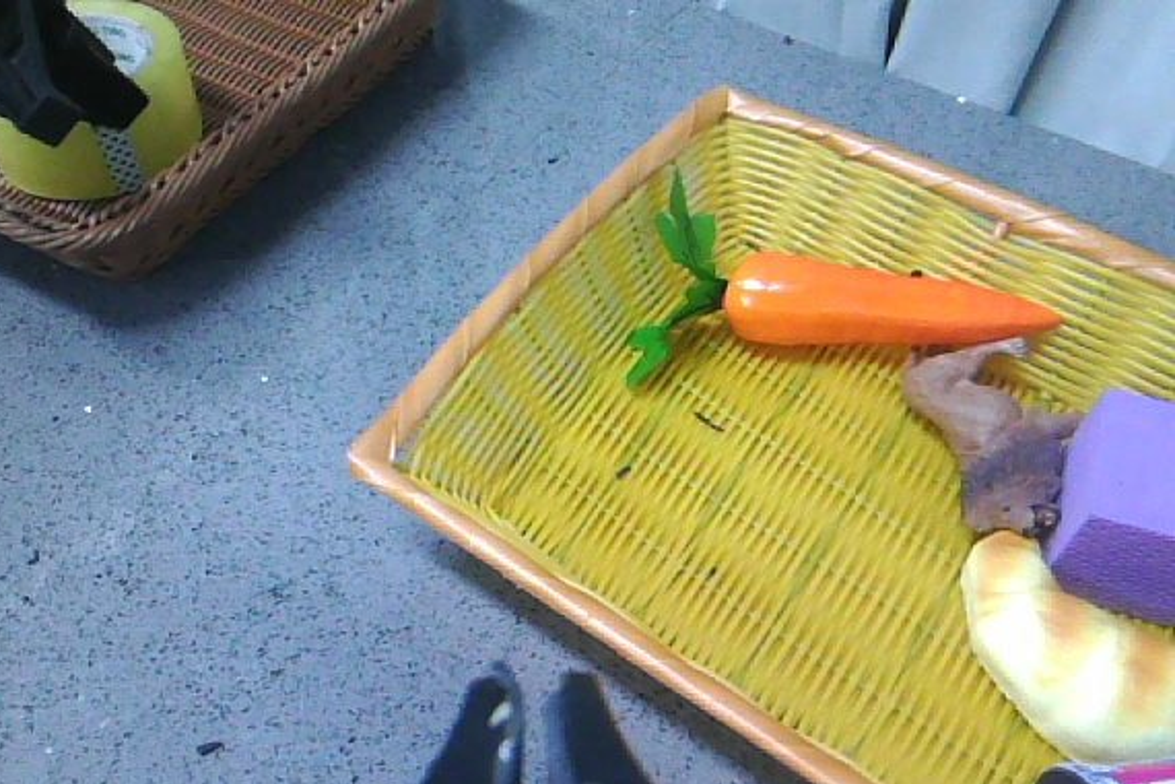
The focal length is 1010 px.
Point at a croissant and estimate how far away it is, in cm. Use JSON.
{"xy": [1085, 671], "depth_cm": 34.5}
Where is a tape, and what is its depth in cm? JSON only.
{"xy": [99, 164], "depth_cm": 50.7}
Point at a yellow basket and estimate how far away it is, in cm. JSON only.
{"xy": [743, 520], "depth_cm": 42.3}
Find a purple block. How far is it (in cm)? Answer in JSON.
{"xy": [1114, 541], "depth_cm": 36.4}
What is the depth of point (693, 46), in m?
0.64
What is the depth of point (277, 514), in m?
0.43
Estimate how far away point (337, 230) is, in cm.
53.6
